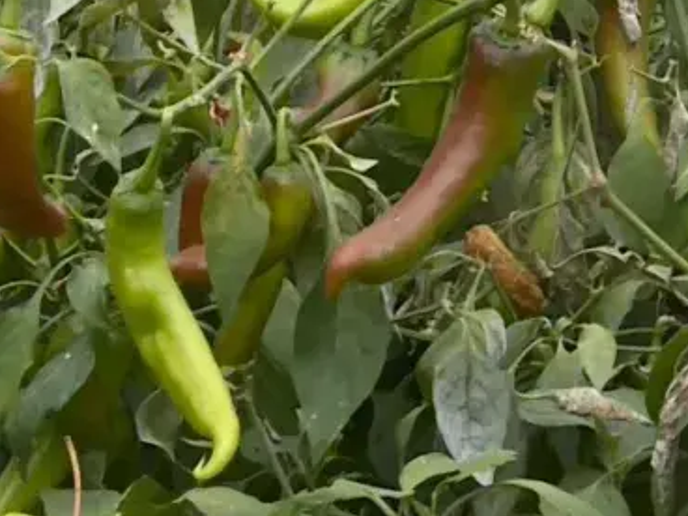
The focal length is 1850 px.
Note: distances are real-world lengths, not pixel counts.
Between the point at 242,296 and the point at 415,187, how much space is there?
0.35 feet

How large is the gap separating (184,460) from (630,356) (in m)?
0.28

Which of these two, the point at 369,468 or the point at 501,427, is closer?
the point at 501,427

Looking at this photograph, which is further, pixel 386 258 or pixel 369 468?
pixel 369 468

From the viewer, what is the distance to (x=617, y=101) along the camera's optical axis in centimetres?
116

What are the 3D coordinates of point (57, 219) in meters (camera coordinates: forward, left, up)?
(1.04, 0.16, 0.02)

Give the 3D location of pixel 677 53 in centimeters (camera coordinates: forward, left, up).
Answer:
(125, -23, 14)

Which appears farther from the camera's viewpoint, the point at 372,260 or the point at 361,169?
the point at 361,169

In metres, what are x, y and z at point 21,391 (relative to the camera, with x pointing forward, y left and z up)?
(1.02, 0.18, -0.07)

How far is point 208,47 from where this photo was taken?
1213mm

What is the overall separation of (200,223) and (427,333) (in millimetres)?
176

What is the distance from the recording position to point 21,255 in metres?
1.11

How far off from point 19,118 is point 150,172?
83 mm

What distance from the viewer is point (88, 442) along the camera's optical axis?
3.48 feet

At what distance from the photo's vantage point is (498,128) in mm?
924

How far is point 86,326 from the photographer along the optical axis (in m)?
1.00

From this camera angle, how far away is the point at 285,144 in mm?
924

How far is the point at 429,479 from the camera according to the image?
0.94 meters

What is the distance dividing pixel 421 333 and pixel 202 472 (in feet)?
0.64

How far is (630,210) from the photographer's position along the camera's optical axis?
1.03 m

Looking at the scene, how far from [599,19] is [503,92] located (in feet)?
0.89
